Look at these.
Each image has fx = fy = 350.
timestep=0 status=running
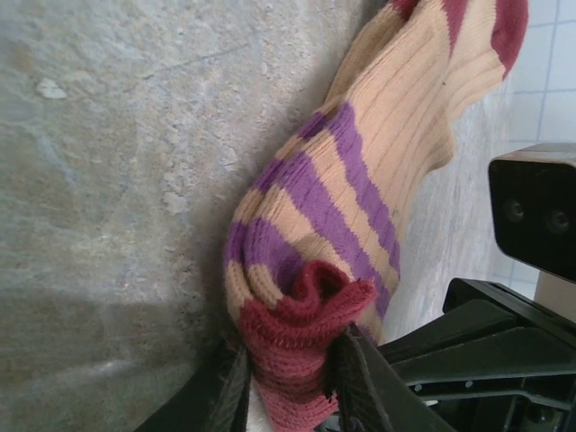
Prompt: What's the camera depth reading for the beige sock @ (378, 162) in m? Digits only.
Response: 0.125

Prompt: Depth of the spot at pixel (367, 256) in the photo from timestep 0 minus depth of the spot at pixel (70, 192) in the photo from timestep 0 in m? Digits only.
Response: 0.071

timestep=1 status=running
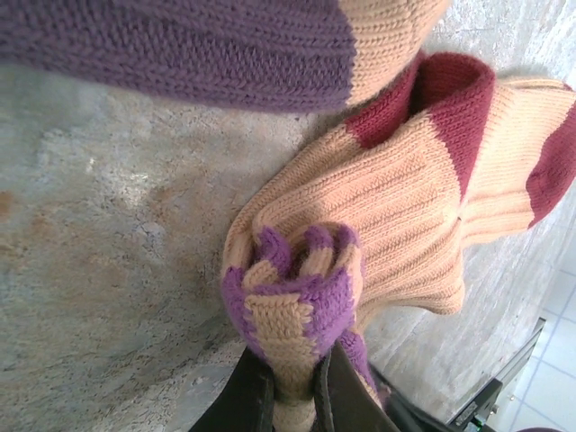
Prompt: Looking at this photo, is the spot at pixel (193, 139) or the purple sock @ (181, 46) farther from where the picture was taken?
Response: spot at pixel (193, 139)

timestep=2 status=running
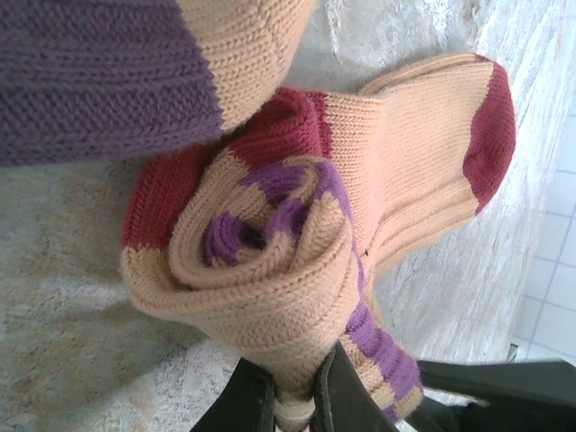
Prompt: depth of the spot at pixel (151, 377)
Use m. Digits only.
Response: 0.089

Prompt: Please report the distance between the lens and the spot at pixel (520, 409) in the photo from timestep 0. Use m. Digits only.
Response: 0.110

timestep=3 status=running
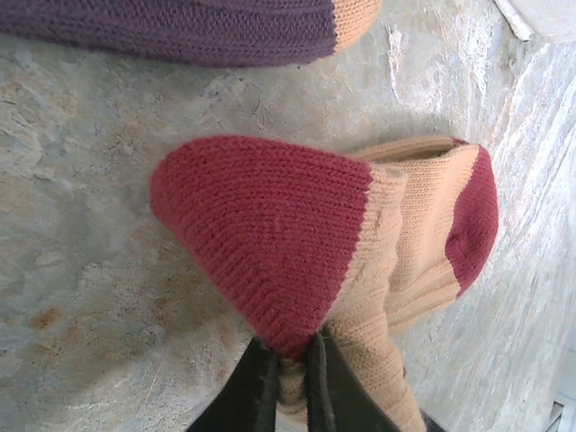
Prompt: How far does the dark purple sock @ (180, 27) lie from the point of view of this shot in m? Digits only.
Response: 0.072

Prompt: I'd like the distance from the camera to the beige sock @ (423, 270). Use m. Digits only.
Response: 0.154

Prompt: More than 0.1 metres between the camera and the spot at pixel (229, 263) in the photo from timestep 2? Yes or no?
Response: no

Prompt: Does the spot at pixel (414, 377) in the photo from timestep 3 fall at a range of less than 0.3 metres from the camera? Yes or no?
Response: yes

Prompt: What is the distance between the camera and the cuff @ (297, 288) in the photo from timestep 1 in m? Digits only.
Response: 0.068

